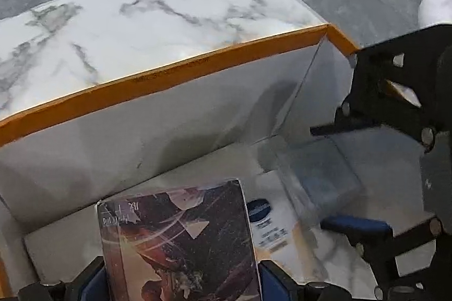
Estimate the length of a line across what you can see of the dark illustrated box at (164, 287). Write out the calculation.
Physical span ≈ 5.5 cm
Edge pixels: (110, 295), (257, 275)
Span in pixels = √((257 - 110)² + (295 - 275)²) = 148 px
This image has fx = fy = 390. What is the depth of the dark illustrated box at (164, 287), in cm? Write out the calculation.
Depth = focal length · physical span / span in pixels = 390 · 5.5 / 148 = 14.5 cm
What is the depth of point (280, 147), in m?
0.29
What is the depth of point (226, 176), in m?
0.26
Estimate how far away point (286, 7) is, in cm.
41.2
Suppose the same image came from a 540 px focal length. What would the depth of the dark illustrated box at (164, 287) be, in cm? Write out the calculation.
Depth = focal length · physical span / span in pixels = 540 · 5.5 / 148 = 20.1 cm
